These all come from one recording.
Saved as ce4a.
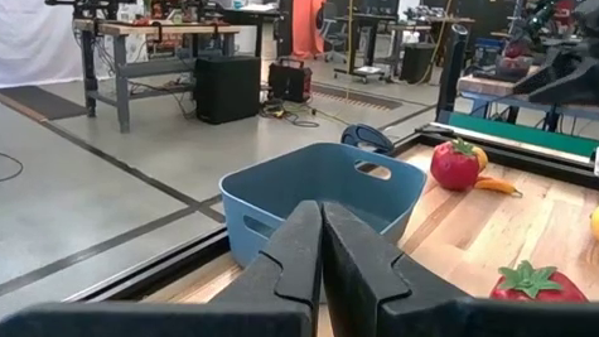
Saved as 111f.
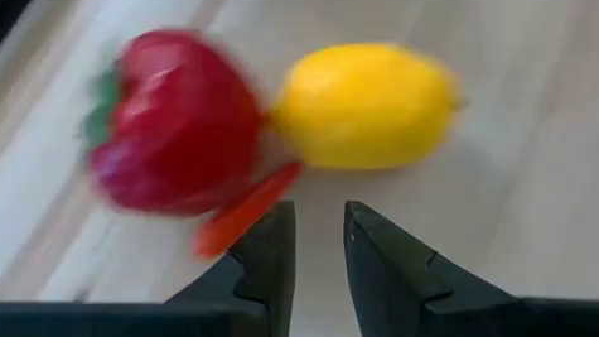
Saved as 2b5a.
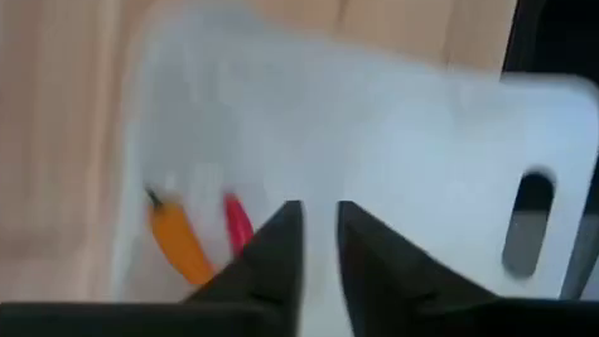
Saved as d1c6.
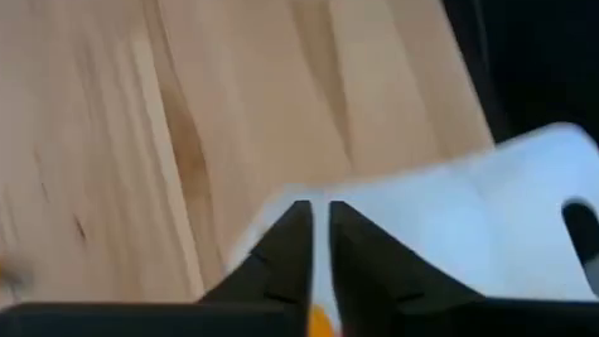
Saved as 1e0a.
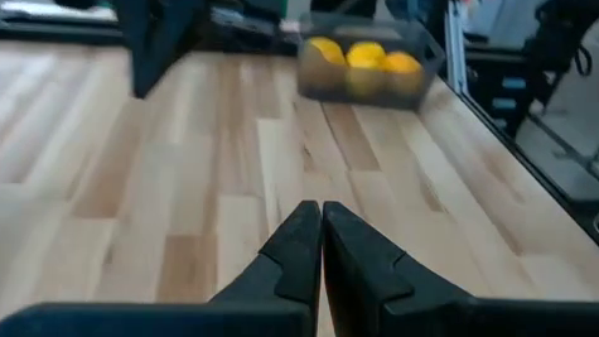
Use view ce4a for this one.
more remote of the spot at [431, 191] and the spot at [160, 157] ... The spot at [160, 157]
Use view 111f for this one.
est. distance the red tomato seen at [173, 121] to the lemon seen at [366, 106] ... 0.06 meters
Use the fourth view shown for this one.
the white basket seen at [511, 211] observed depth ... 0.27 meters
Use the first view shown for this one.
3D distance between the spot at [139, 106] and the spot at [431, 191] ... 4.19 meters
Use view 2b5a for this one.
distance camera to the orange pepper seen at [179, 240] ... 0.20 meters
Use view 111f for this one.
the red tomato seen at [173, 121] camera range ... 0.12 meters
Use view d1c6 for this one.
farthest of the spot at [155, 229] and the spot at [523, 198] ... The spot at [523, 198]
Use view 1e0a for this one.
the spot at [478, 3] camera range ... 3.02 meters
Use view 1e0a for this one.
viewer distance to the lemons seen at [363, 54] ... 0.59 meters
